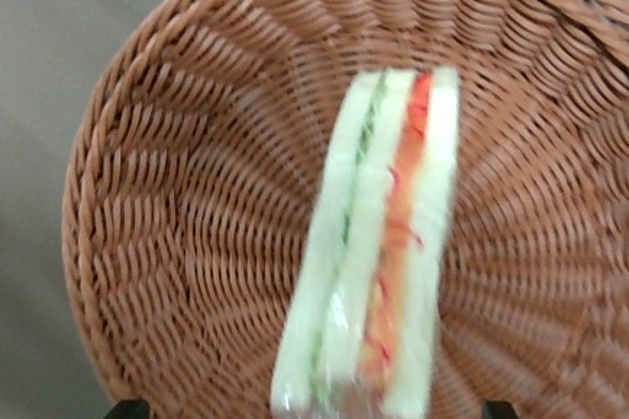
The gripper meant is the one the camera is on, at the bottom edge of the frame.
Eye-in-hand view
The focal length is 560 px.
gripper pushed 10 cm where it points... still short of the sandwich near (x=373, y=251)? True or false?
False.
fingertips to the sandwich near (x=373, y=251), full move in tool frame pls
Right by 0.6 in, up by 1.5 in, forward by 1.7 in.
